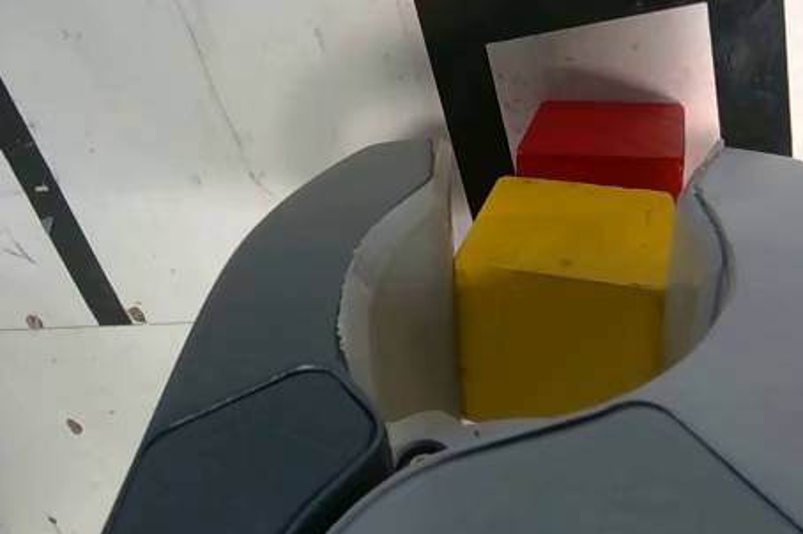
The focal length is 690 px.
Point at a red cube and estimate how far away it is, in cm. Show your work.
Position in the image: (600, 142)
Edges: (527, 130), (683, 151)
Span in pixels = √((683 − 527)² + (151 − 130)²) = 157 px
True span ≈ 4.0 cm
Distance from the camera = focal length × true span ÷ span in pixels = 690 × 4.0 ÷ 157 = 17.6 cm
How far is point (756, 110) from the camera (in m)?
0.19
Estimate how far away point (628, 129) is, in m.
0.18
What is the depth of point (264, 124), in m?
0.24
